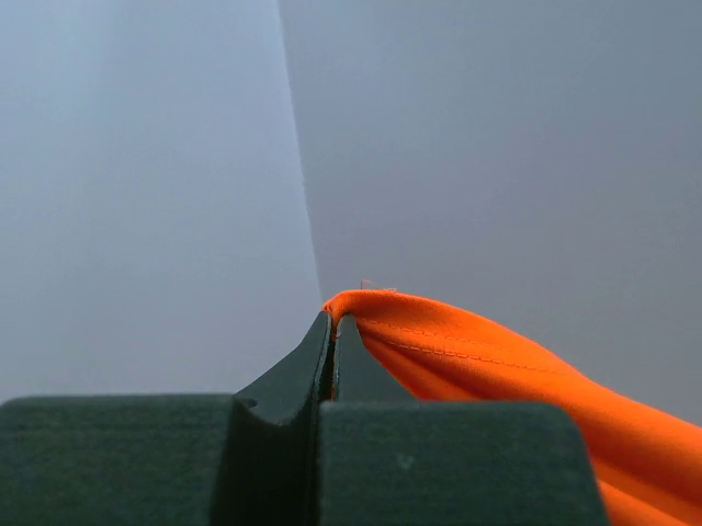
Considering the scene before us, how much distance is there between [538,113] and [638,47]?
99 millimetres

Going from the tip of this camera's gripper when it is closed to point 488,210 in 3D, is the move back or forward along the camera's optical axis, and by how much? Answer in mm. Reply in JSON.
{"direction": "forward", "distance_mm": 360}

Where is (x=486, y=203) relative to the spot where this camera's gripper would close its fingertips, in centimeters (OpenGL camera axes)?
(16.3, 9.5, -35.9)

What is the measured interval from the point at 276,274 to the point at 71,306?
0.931ft

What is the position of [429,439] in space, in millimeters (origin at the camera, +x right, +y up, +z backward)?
(6, -13, -32)

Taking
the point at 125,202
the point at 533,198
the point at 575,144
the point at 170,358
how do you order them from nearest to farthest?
the point at 575,144
the point at 533,198
the point at 125,202
the point at 170,358

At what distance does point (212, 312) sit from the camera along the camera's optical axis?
0.637 metres

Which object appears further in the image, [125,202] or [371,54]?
[125,202]

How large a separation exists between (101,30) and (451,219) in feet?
1.620

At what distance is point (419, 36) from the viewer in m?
0.492

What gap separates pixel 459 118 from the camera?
49.5cm

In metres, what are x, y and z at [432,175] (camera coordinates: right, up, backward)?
(0.097, 0.116, -0.532)

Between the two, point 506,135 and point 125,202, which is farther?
point 125,202

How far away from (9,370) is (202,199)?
0.354 meters

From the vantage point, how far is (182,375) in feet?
2.118

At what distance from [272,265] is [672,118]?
0.508m

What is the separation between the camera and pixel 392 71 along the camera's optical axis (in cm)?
52.0

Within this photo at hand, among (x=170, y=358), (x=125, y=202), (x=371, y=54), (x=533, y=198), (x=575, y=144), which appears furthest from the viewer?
(x=170, y=358)

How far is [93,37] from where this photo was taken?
52.5cm

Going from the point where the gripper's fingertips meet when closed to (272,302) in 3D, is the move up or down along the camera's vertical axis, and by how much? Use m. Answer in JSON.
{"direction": "down", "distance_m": 0.036}

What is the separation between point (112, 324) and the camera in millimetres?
605

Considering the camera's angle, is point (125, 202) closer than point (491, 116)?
No

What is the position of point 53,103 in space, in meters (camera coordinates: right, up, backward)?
(-0.376, 0.207, -0.530)

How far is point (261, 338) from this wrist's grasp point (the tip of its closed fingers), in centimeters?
54.1

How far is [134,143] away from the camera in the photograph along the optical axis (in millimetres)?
562

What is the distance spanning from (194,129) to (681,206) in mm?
575

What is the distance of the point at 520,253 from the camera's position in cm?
50.6
